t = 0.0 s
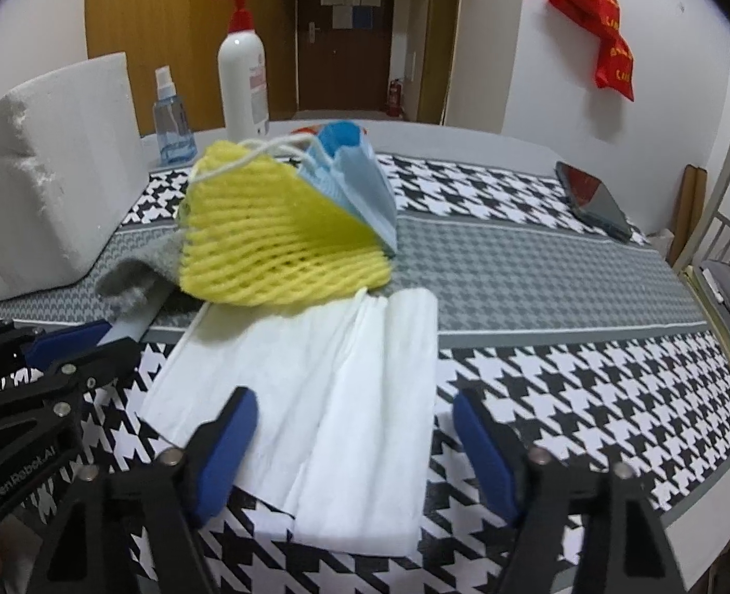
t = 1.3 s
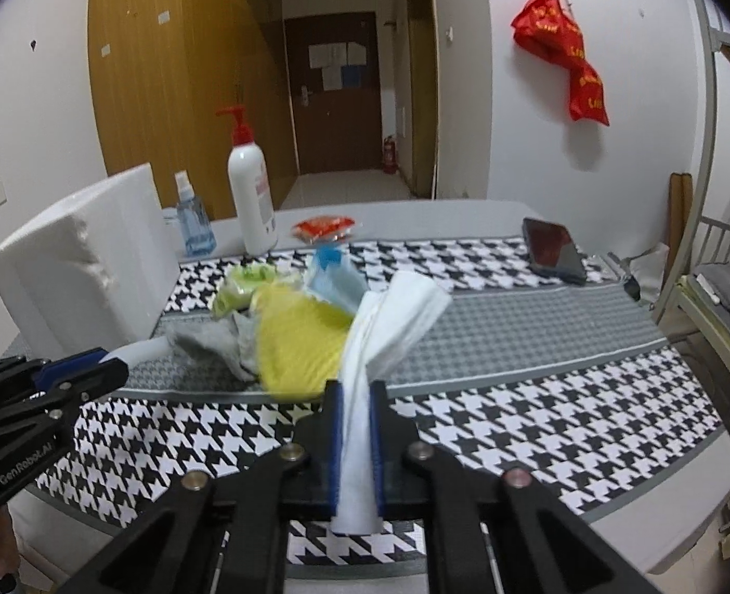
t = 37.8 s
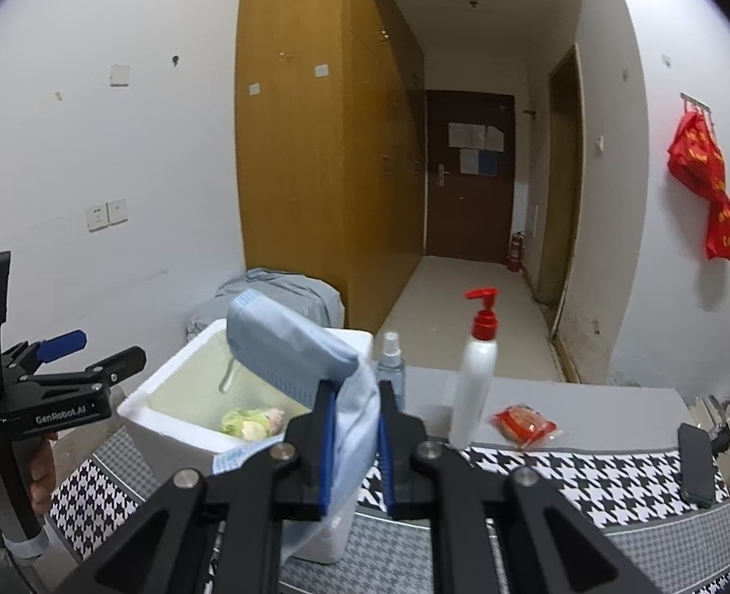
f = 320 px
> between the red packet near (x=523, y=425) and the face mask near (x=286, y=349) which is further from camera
The more distant is the red packet.
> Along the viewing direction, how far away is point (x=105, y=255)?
About 32.6 inches from the camera.
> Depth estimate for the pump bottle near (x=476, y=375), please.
I'd say 12.2 inches.
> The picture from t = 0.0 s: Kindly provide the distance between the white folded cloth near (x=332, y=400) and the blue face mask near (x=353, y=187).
Looks like 3.9 inches.
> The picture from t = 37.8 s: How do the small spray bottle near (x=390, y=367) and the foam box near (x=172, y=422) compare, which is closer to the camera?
The foam box is nearer the lens.
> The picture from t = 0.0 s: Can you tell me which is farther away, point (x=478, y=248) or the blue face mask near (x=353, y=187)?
Point (x=478, y=248), I'd say.
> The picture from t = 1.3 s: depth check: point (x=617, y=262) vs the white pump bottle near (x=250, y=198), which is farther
It would be point (x=617, y=262).
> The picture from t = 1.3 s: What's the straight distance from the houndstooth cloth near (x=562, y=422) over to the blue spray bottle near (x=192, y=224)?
I'd say 19.2 inches.
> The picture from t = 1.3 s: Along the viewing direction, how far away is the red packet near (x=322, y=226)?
Maybe 16.3 inches.
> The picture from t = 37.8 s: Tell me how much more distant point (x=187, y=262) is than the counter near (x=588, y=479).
Just about 37.6 inches.
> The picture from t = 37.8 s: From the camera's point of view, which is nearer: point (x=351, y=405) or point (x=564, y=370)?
Point (x=351, y=405) is closest.
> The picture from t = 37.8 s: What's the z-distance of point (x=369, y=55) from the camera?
53.8 inches or so.
